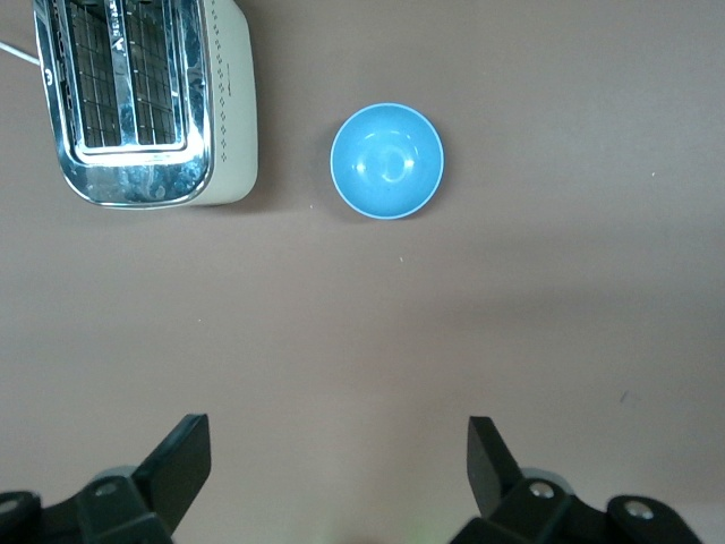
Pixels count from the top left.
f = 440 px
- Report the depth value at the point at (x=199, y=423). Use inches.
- 5.7 inches.
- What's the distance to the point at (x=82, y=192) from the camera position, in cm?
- 41.8 centimetres.
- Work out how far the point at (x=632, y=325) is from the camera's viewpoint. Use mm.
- 598 millimetres.
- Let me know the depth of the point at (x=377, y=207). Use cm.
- 55.2 centimetres.
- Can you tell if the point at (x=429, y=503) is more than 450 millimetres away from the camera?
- Yes.
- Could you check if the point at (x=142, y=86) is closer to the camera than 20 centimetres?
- No.
